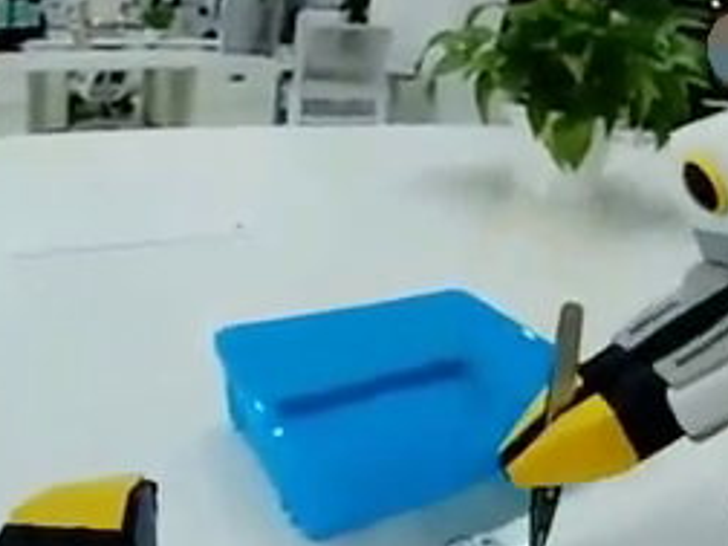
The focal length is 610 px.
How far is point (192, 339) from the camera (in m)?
0.380
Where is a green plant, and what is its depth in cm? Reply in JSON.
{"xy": [611, 56], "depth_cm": 72.8}
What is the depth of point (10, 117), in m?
2.020
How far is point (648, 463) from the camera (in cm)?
31.1
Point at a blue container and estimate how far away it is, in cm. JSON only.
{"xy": [374, 411], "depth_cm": 32.9}
